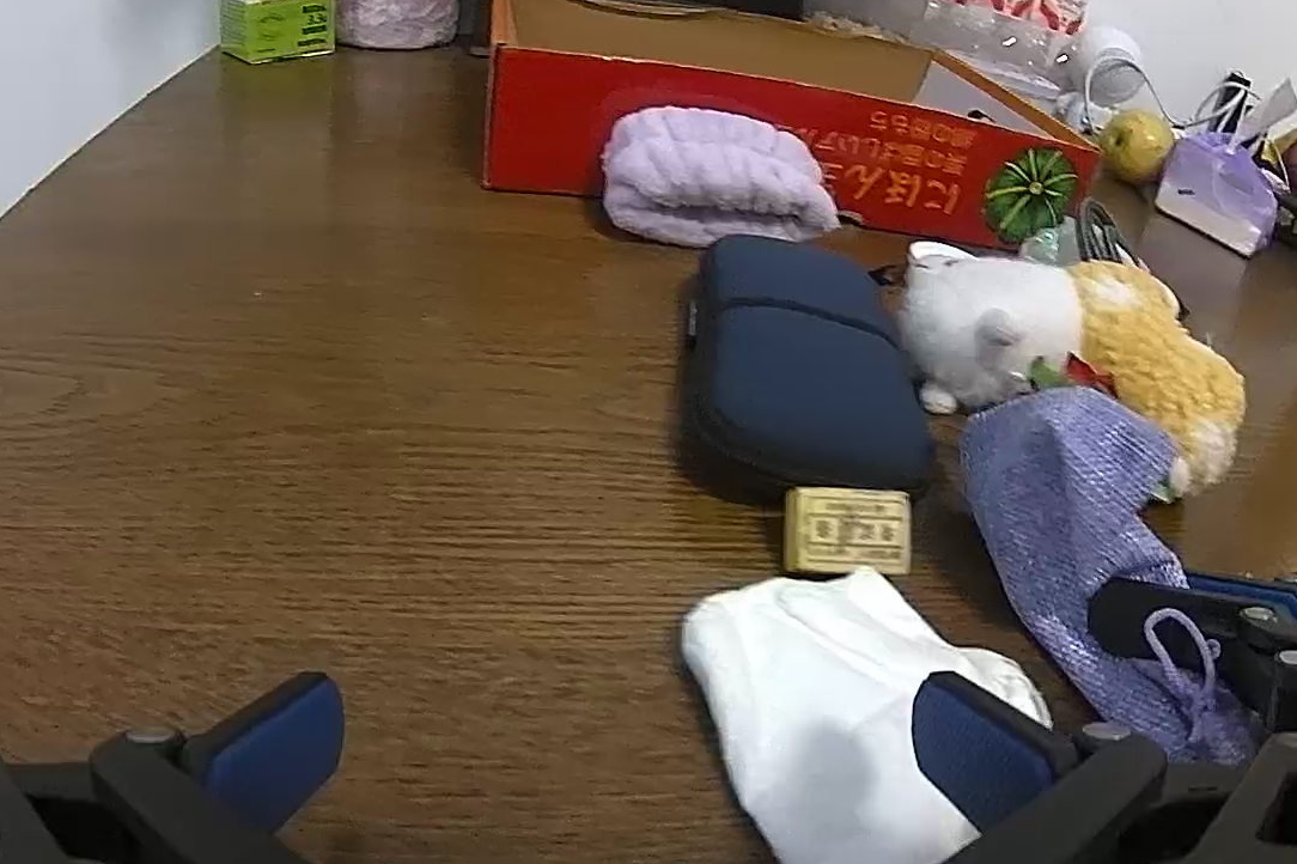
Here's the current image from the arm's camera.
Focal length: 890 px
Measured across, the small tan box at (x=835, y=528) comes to 0.8 in.
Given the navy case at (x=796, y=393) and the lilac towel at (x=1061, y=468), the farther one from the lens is the navy case.
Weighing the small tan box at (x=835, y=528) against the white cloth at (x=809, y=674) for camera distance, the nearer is the white cloth.
